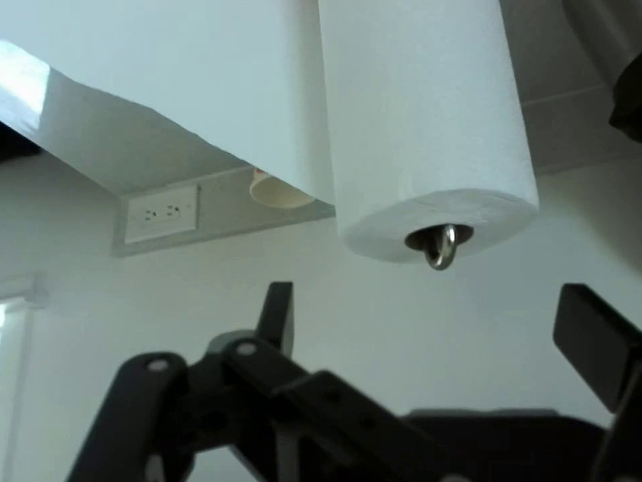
Estimate the real-world distance between the point at (x=573, y=80) and the paper towel @ (x=428, y=113).
0.456 m.
